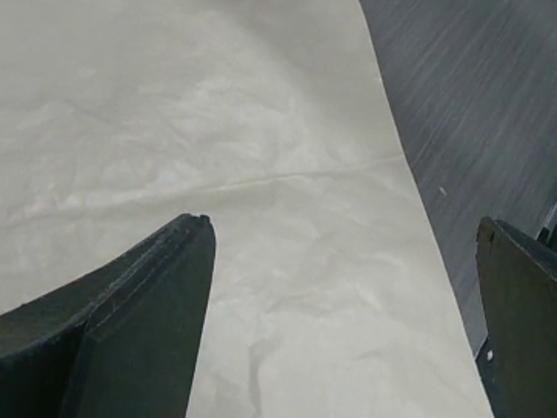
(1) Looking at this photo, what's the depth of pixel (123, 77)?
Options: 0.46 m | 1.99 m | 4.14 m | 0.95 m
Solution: 0.46 m
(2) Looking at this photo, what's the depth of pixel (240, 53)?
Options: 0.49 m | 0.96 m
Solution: 0.49 m
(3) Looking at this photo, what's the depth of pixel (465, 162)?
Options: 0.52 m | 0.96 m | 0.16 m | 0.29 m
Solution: 0.52 m
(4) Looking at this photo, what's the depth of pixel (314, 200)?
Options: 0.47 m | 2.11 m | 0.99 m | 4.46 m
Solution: 0.47 m
